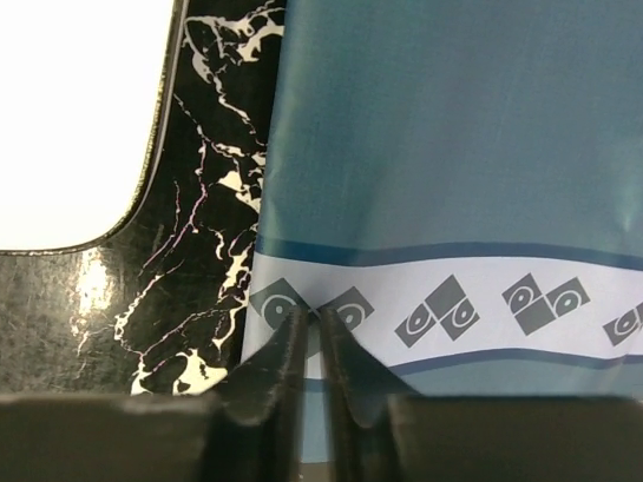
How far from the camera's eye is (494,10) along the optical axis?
136mm

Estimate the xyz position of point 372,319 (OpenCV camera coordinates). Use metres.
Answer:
(0.018, 0.028, 0.164)

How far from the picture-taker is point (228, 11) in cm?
12.3

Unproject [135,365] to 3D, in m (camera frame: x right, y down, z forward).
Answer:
(-0.064, 0.043, 0.156)

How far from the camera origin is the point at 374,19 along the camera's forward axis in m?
0.126

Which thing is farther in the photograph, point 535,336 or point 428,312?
point 535,336

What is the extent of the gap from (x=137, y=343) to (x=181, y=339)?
1.4 centimetres

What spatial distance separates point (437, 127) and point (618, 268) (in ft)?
0.370

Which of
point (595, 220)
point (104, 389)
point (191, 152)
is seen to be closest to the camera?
point (191, 152)

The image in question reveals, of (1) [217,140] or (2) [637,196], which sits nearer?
(1) [217,140]

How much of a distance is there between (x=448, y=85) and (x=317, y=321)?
0.279 feet

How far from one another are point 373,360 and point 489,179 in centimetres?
8.9

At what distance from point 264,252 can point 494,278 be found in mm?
92

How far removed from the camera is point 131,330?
0.150 meters

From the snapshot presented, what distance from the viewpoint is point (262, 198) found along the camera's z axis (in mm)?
140

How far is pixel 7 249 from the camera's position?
0.100 m

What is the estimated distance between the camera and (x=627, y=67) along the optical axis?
0.159 meters

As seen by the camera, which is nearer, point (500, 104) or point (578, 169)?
point (500, 104)

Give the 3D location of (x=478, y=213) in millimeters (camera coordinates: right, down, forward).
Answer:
(55, -9, 164)

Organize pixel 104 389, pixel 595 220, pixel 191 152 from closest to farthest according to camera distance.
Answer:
pixel 191 152 < pixel 104 389 < pixel 595 220

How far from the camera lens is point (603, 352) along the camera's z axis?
0.695ft

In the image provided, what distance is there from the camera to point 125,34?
0.305ft

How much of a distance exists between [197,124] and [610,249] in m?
0.169
